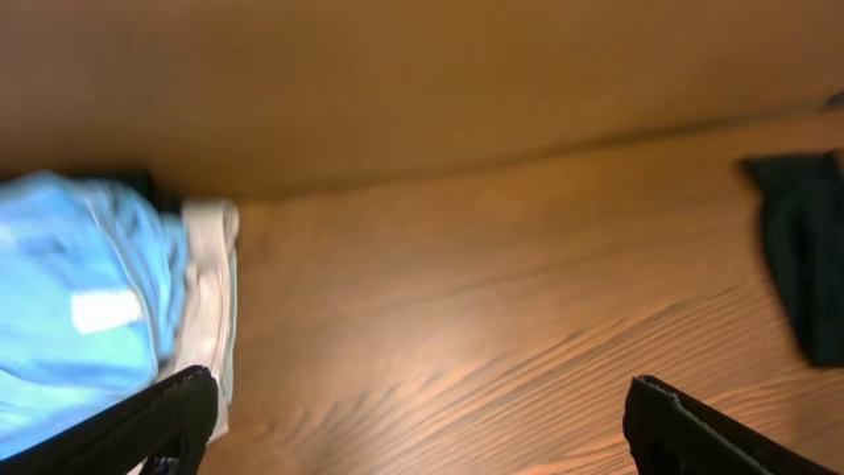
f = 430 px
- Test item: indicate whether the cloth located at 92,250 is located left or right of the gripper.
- left
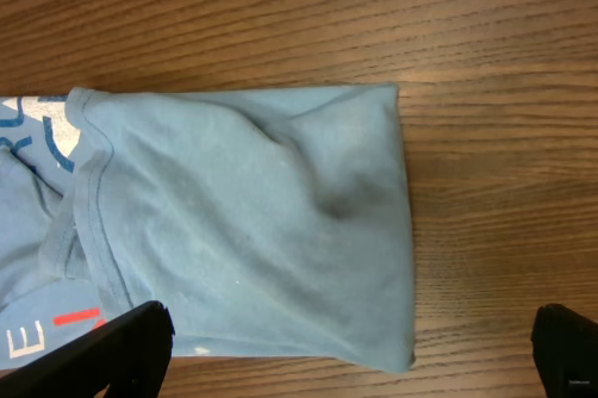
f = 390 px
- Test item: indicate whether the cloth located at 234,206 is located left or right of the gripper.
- left
